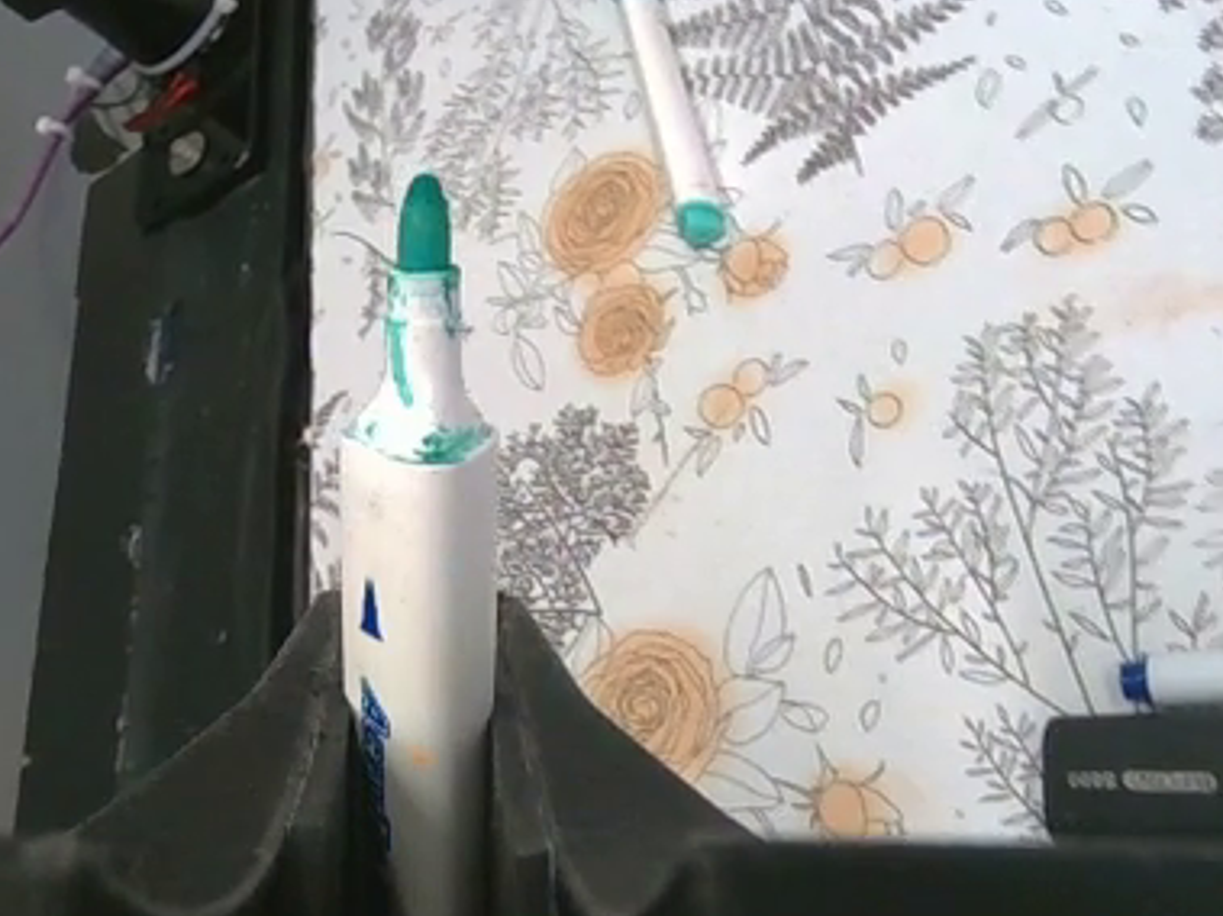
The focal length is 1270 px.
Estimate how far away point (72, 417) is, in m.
0.511
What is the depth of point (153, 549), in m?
0.442
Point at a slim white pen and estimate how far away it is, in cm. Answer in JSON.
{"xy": [421, 446], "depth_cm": 10.2}
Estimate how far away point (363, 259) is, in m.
0.428
